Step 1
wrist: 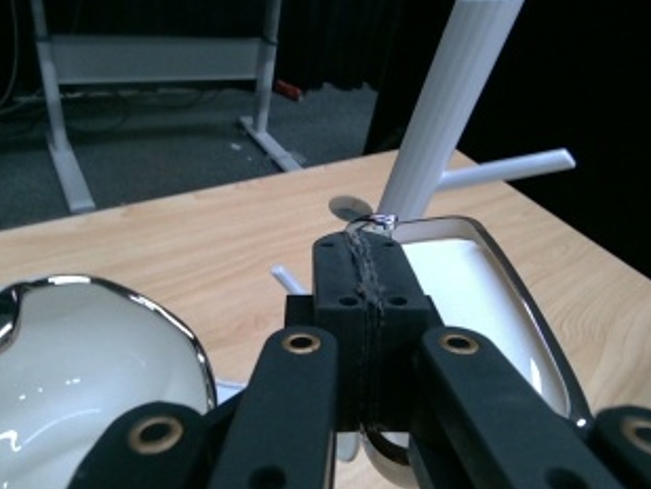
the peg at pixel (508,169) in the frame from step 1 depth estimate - 18 cm.
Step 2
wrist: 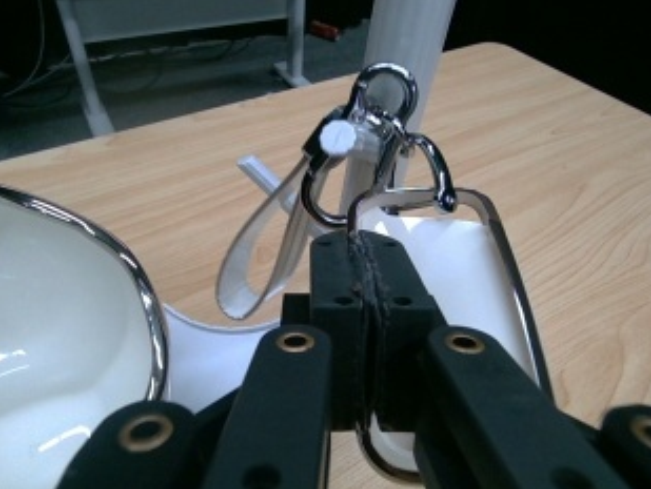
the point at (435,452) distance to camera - 7 cm.
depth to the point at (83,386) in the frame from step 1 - 24 cm.
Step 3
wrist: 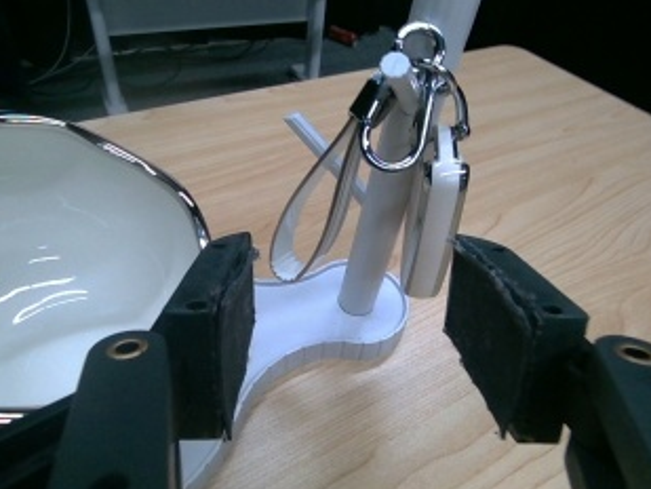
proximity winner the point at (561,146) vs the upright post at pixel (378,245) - The upright post at pixel (378,245).
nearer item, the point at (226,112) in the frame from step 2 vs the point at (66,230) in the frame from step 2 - The point at (66,230) in the frame from step 2.
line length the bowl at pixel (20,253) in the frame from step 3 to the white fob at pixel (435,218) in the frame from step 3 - 17 cm.
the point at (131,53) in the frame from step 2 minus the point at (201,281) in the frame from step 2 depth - 159 cm.
